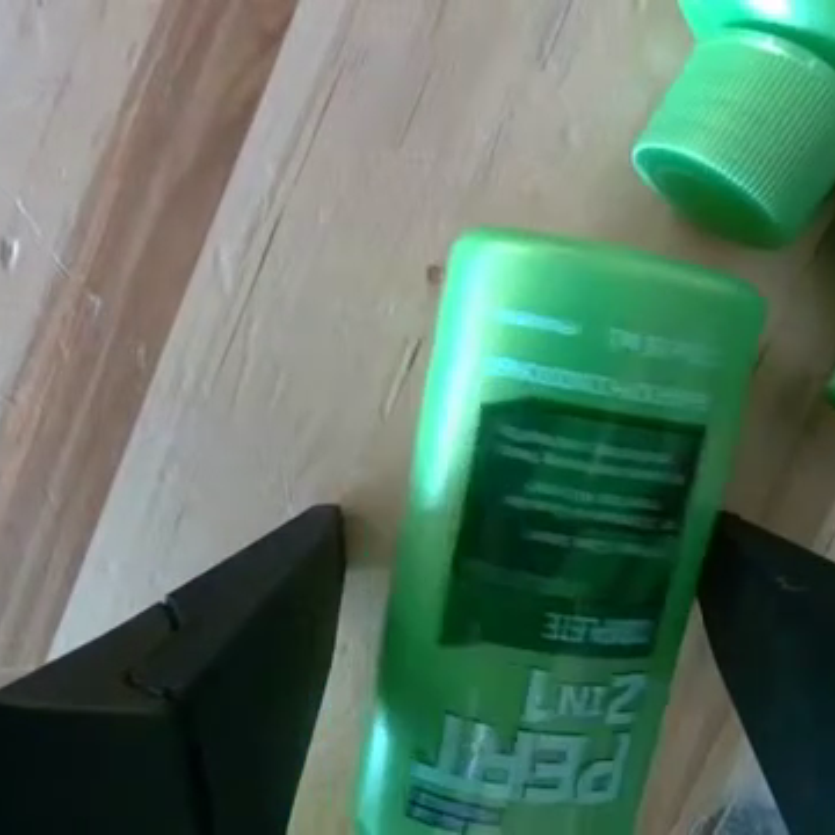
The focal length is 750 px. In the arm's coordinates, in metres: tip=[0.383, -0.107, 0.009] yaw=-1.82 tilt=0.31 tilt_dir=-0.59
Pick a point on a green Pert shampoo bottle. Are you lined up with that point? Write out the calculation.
Green Pert shampoo bottle: at (594, 349)
Spot straight below the gripper: (517, 554)
Gap right in the picture ~ 0.002 m
Gap up in the picture ~ 0.029 m
Picture right, in the arm's axes = (cos(yaw), sin(yaw)) = (cos(-1.82), sin(-1.82)) = (-0.247, -0.969)
Picture up, in the arm's axes = (-sin(yaw), cos(yaw)) = (0.969, -0.247)
Move = gap right * picture right + gap up * picture up = 0.002 * (-0.247, -0.969) + 0.029 * (0.969, -0.247) = (0.028, -0.009) m
Target = tip + move = (0.383, -0.107) + (0.028, -0.009) = (0.411, -0.116) m
Length of the move = sqrt(0.028**2 + (-0.009)**2) = 0.029 m
Lined up (within 0.02 m)? 0.029 >= 0.02, so no
